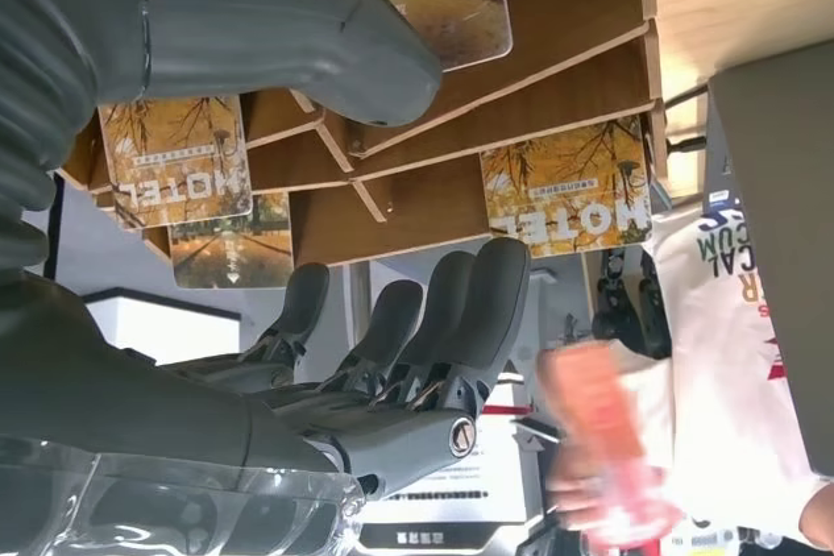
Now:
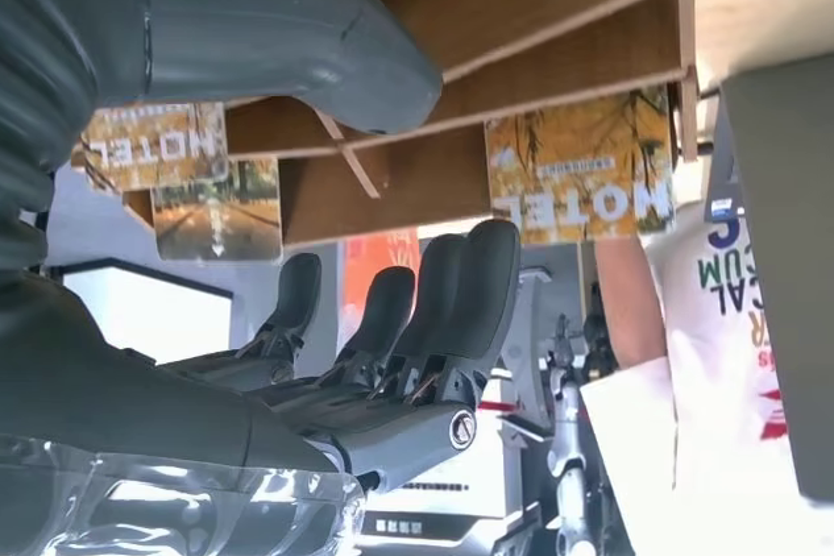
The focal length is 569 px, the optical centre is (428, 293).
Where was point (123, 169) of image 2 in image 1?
[152, 208]
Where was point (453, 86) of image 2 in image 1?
[452, 124]
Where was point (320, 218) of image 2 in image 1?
[329, 243]
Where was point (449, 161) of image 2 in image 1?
[449, 189]
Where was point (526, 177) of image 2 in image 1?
[519, 198]
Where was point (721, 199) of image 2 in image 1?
[718, 191]
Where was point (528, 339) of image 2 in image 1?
[537, 341]
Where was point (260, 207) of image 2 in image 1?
[272, 237]
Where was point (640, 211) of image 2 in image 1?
[623, 224]
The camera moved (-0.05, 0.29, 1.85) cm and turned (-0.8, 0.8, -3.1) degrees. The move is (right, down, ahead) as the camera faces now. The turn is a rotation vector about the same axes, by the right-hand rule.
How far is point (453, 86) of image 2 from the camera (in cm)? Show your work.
In image 1: (452, 124)
Lens distortion: small
Without the rotation = (452, 124) rotated by (0.8, -0.8, 3.1) degrees = (453, 117)
Shift in y = 117 - 86 = 31 px
Pixels from centre = 117 - 293 = -176 px
Depth = (focal length * move down - pixels from centre * move ahead) / shift = (569 * 0.29 - (-176) * 1.85) / 31 = (165.01 - (-325.6)) / 31 = 490.61 / 31 = 15.8 cm
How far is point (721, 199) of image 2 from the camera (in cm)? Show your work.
In image 1: (718, 191)
Lens distortion: small
Without the rotation = (718, 191) rotated by (0.8, -0.8, 3.1) degrees = (714, 199)
Shift in x = 714 - 721 = -7 px, too small to triangulate
Depth: about 51.3 cm
